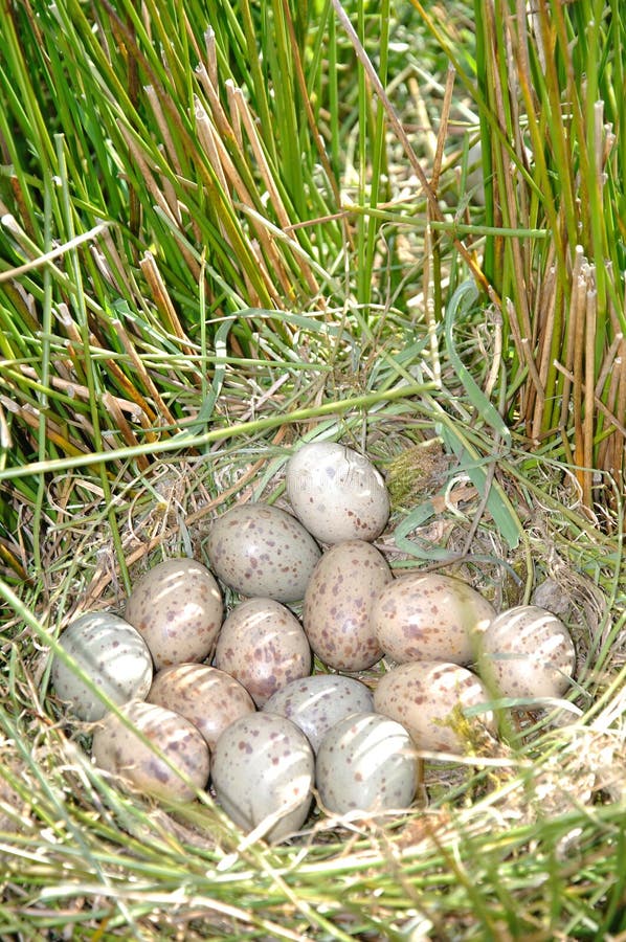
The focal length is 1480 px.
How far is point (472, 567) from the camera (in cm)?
50.2
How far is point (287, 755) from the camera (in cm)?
43.7
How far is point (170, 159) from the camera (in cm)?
50.2
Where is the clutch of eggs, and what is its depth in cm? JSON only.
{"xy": [273, 655], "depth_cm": 47.8}
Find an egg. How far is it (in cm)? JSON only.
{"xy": [345, 605], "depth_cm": 48.0}
